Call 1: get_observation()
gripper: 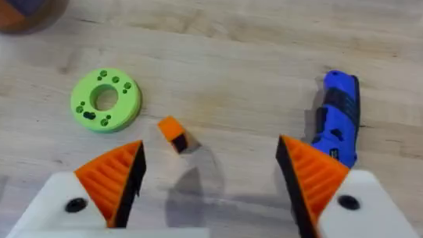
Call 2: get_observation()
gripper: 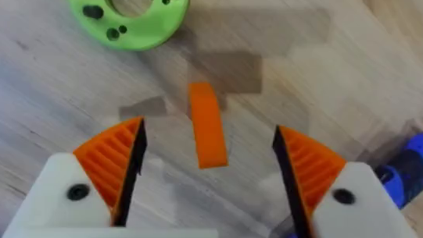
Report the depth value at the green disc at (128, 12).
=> 23.4 cm.
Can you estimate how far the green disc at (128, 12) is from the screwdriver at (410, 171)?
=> Roughly 29.6 cm in a straight line.
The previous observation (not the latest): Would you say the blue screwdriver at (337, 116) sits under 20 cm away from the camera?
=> No.
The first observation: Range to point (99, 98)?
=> 39.3 cm, roughly.
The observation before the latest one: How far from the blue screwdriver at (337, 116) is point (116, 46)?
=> About 31.9 cm apart.
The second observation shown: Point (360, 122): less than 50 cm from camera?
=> Yes.
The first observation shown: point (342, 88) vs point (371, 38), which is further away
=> Point (371, 38), I'd say.
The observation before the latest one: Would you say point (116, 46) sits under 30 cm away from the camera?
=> No.
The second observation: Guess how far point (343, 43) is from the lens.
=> It's roughly 26.6 cm from the lens.
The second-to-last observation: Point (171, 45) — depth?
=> I'd say 41.8 cm.
